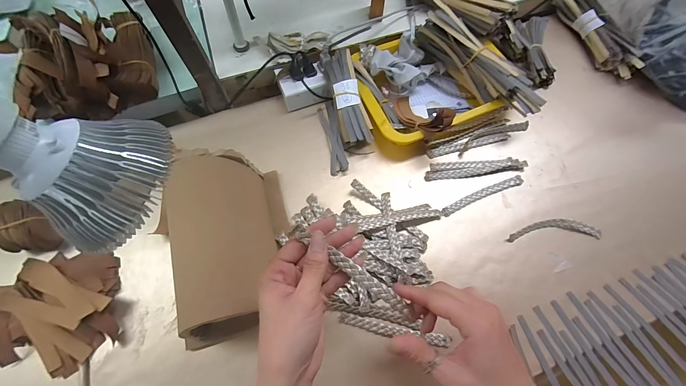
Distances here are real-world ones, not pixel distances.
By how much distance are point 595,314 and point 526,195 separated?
171mm

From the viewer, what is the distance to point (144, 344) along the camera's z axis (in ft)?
1.241

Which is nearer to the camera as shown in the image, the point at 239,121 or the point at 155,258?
the point at 155,258

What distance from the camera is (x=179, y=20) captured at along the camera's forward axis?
1.234ft

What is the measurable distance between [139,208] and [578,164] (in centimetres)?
56.6

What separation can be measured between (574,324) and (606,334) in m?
0.036

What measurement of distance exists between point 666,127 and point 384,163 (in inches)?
18.66

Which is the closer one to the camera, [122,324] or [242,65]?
[122,324]

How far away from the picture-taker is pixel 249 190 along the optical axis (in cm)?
40.4

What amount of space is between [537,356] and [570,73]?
0.474 metres

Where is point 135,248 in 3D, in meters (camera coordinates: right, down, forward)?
(-0.293, 0.078, 0.425)

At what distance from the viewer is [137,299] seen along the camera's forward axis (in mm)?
397

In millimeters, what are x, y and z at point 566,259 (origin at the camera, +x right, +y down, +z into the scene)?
(303, 91, 408)

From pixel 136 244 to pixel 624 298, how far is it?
65.8 cm

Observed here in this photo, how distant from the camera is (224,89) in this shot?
20.70 inches

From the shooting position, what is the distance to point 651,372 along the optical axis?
354 mm

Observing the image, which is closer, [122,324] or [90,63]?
[122,324]

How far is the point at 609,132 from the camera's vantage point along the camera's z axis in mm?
497

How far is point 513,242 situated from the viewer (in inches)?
16.44

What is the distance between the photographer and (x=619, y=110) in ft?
1.686

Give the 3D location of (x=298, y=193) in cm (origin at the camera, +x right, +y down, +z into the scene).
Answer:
(-6.8, 0.1, 45.7)
